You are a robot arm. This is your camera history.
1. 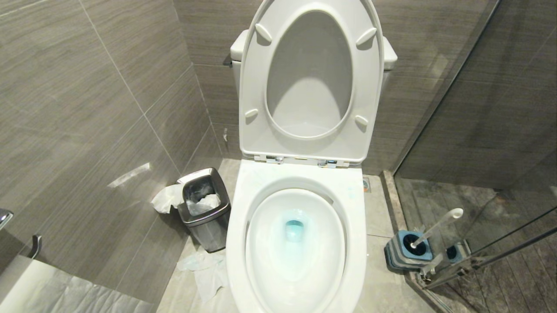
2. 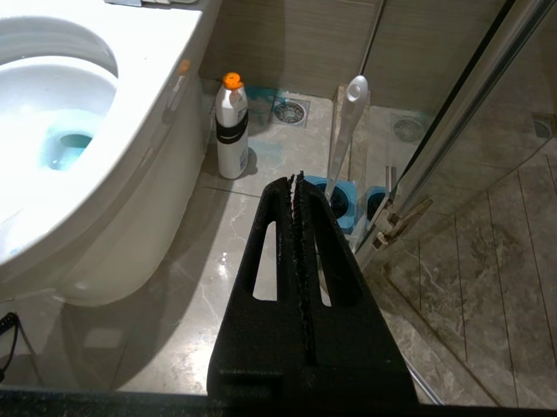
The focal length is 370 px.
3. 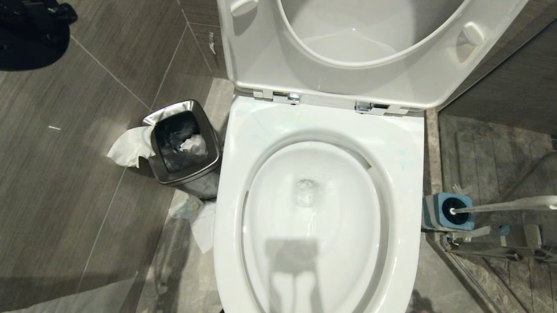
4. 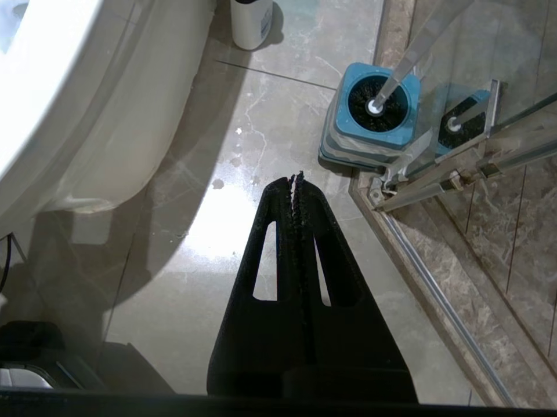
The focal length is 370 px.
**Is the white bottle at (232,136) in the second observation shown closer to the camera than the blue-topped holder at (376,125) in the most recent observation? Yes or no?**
no

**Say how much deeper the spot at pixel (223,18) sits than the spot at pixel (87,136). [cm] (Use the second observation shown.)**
24.0 cm

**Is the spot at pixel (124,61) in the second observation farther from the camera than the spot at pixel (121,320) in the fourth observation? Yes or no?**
no

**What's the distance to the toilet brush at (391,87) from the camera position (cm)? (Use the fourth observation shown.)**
43.5 cm

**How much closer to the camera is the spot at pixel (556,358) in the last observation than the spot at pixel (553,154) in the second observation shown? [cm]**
38.7 cm

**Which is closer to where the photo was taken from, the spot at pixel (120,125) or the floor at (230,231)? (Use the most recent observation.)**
the spot at pixel (120,125)

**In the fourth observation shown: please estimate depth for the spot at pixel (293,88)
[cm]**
66.0 cm

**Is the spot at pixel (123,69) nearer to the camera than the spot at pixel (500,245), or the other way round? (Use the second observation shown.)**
the spot at pixel (123,69)

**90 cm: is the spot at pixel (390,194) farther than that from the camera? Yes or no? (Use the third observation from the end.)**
no

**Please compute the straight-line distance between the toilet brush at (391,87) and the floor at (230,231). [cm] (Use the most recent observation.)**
33.2 cm

